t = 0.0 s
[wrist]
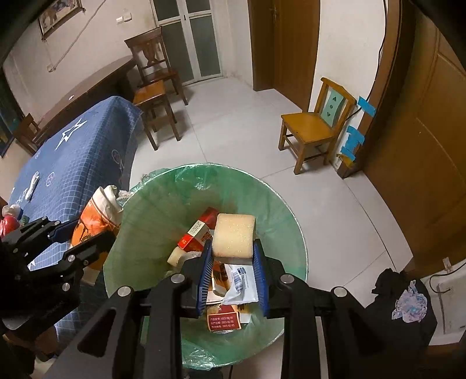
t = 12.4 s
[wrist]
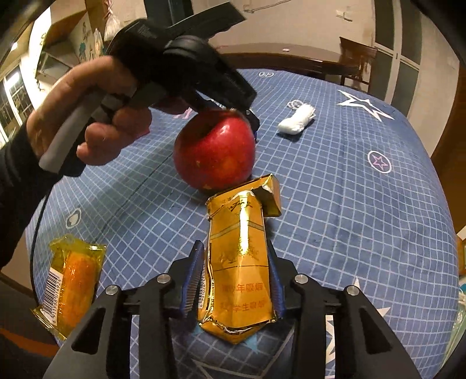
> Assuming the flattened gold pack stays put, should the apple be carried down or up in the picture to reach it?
down
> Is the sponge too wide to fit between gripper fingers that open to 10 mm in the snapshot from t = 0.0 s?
Yes.
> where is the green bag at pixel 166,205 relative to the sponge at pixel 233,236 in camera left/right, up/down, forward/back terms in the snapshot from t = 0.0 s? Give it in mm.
left 100, up 13, forward 138
